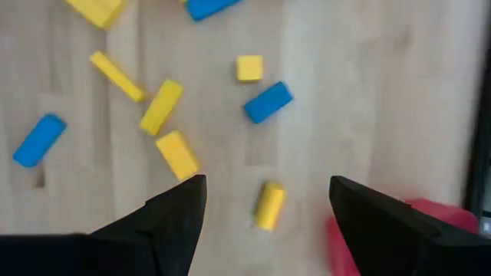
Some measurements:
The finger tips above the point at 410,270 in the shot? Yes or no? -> Yes.
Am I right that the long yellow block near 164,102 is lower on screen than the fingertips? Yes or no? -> No.
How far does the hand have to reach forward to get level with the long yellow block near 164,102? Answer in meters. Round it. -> 0.23 m from the fingertips.
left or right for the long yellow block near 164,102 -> The long yellow block near 164,102? left.
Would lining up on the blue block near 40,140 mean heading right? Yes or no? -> No
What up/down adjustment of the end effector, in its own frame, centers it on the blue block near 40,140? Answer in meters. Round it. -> You'd move 0.06 m down.
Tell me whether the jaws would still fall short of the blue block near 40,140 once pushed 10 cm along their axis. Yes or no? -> Yes
